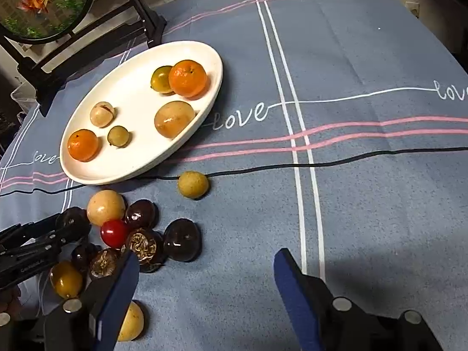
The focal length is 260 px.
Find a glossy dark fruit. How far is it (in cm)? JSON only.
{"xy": [181, 235], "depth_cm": 20.9}
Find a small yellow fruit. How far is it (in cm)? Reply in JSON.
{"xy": [134, 320], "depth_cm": 18.5}
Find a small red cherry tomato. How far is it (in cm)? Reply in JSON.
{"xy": [113, 231], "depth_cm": 23.7}
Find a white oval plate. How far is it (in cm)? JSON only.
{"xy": [125, 88], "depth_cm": 39.3}
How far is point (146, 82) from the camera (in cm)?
38.2
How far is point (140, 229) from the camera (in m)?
0.229
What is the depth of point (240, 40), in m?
0.331
